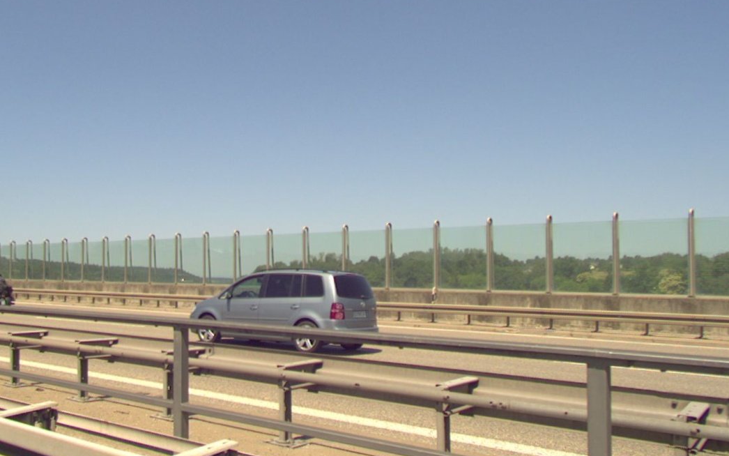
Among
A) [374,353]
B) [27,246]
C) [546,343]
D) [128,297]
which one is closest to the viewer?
[374,353]

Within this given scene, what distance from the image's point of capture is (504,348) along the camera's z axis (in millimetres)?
12245

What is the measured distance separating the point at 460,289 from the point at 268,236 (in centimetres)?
1938

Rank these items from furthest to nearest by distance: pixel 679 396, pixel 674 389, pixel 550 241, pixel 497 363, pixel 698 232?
pixel 550 241 → pixel 698 232 → pixel 497 363 → pixel 674 389 → pixel 679 396

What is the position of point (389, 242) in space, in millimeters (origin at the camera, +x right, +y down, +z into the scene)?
(876, 583, 27298)

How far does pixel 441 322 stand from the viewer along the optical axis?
39.1ft

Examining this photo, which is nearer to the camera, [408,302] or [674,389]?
[674,389]

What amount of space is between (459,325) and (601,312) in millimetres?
12607

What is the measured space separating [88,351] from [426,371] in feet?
21.0

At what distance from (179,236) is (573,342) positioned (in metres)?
20.3

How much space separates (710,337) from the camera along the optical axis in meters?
21.4

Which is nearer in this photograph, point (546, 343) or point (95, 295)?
point (546, 343)

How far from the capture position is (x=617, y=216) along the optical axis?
75.7ft

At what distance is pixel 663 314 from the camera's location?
22136mm

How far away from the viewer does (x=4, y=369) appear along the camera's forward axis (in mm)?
9729

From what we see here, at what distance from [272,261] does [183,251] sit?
5718 millimetres

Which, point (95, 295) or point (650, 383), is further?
point (95, 295)

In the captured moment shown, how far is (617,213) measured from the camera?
2312 centimetres

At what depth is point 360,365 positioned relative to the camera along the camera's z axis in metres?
12.3

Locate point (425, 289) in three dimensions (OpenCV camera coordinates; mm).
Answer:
(997, 1026, 12247)

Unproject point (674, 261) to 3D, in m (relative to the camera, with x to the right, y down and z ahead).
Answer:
(8.91, 0.97, 22.26)

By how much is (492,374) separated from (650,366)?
12.5ft

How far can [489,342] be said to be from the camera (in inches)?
474
